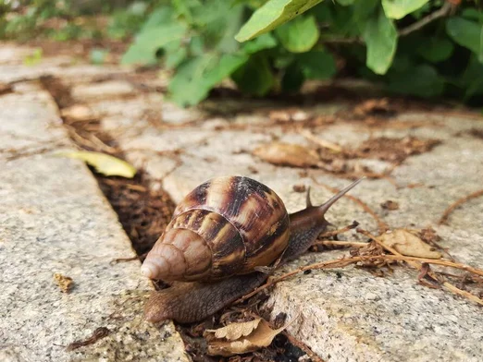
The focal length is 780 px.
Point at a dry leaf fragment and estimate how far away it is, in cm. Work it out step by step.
Pixel: (241, 342)
Opposite edges: (208, 344), (286, 326)
Size in pixels = √((286 − 208)² + (344 − 326)²) = 80 px
True size ≈ 3.2 cm
Distance = focal length × true size ÷ size in pixels = 780 × 3.2 ÷ 80 = 31.2 cm
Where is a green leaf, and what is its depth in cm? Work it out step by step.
Pixel: (103, 162)
Opposite edges: (55, 153), (135, 173)
Size in pixels = √((135 − 55)² + (173 − 153)²) = 82 px
True size ≈ 4.7 cm
Distance = focal length × true size ÷ size in pixels = 780 × 4.7 ÷ 82 = 44.7 cm
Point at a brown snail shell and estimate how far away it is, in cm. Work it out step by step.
Pixel: (220, 232)
Opposite edges: (141, 269), (283, 204)
Size in pixels = √((283 − 141)² + (269 − 204)²) = 156 px
True size ≈ 6.6 cm
Distance = focal length × true size ÷ size in pixels = 780 × 6.6 ÷ 156 = 33.0 cm
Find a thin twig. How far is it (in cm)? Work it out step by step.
Pixel: (361, 204)
Opposite edges: (313, 176), (389, 227)
Size in pixels = √((389 − 313)² + (227 − 176)²) = 92 px
True size ≈ 4.3 cm
Distance = focal length × true size ÷ size in pixels = 780 × 4.3 ÷ 92 = 36.5 cm
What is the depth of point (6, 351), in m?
0.29
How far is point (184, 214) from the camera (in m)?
0.34
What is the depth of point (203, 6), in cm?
53.8
